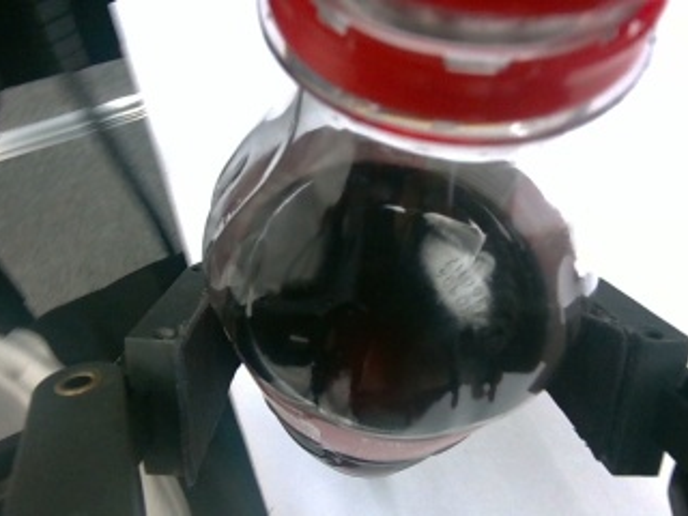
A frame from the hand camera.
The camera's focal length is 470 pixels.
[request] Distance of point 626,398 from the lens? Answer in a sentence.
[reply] The camera sees point 626,398 at a depth of 7.3 cm.
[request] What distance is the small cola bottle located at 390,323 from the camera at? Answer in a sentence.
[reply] In camera coordinates, the small cola bottle located at 390,323 has a depth of 6.5 cm.
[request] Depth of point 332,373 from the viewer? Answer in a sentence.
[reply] Measured from the camera, point 332,373 is 6.9 cm away.
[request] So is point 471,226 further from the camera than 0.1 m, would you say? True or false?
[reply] false
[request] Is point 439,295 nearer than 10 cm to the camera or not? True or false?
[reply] true
